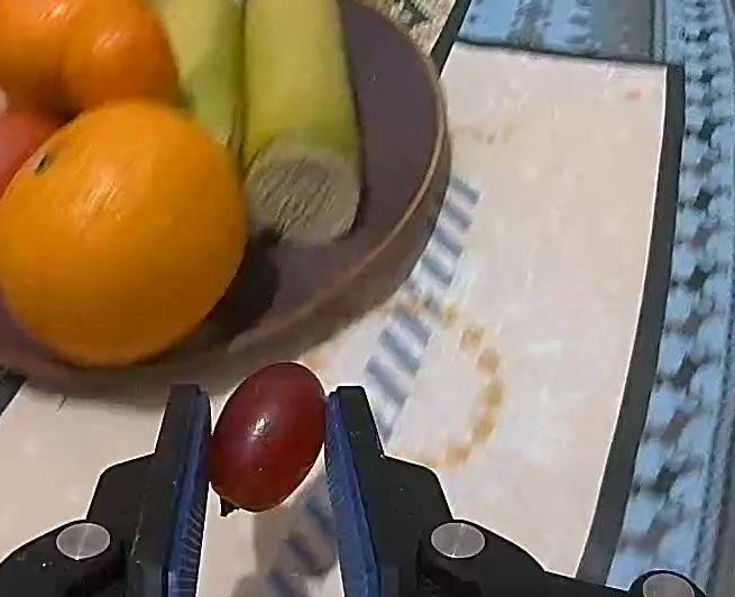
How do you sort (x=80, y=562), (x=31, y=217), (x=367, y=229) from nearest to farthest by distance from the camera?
1. (x=80, y=562)
2. (x=31, y=217)
3. (x=367, y=229)

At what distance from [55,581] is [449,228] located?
16.1cm

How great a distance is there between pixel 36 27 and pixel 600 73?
20.1 cm

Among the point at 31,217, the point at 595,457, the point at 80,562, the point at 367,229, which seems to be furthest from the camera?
the point at 367,229

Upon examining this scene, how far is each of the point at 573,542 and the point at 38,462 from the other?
14.0cm

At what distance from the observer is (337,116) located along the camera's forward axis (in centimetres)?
19.1

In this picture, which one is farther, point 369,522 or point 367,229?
point 367,229

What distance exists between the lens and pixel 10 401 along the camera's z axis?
0.601ft

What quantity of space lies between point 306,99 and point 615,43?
143 mm

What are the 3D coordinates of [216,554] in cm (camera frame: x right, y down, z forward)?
(-3.5, 6.3, 15.7)

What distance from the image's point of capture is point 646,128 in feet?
0.736

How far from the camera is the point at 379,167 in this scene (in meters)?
0.206

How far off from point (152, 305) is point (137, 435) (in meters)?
0.047

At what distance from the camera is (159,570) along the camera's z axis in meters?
0.074

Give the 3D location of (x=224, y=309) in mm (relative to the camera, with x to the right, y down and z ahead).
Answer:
(-38, 3, 183)

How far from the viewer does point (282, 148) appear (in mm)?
179

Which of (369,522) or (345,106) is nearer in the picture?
(369,522)

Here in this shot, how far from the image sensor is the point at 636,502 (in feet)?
0.525

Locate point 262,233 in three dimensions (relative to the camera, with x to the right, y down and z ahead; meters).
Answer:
(-0.030, -0.018, 0.195)

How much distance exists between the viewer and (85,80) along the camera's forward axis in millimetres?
173

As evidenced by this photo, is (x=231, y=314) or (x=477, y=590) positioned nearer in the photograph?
(x=477, y=590)

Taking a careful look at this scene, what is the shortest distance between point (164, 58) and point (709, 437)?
0.589ft

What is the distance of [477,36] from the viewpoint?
0.885ft
